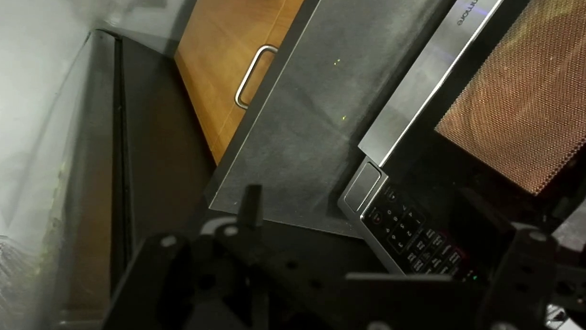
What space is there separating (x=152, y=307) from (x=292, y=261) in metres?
0.035

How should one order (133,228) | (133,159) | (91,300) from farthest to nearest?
(133,159), (133,228), (91,300)

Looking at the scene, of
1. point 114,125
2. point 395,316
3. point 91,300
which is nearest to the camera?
point 395,316

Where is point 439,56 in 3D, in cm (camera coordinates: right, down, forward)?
(18.1, -13.5, 43.1)

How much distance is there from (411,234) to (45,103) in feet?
4.308

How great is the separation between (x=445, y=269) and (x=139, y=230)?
13.96 inches

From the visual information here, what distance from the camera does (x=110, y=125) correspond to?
63.4 cm

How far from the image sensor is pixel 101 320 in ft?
1.005

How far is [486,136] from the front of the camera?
366mm

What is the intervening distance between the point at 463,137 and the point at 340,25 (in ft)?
0.633

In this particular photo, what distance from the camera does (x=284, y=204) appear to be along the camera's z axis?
0.530 m

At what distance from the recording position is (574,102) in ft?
1.019

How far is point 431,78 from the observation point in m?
0.431

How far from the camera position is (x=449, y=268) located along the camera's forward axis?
37.7 centimetres

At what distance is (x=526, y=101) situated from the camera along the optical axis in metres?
0.343

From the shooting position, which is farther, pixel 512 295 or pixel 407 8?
pixel 407 8

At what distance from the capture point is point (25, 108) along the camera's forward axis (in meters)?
1.201

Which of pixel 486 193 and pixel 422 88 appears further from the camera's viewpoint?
pixel 422 88

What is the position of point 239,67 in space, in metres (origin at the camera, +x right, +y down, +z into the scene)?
(-0.098, -0.180, 0.644)

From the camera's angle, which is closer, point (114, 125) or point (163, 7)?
point (114, 125)

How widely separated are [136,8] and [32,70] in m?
0.397

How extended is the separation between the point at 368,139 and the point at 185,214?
27.3 centimetres

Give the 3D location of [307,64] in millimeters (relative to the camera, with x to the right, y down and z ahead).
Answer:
(18, -124, 431)
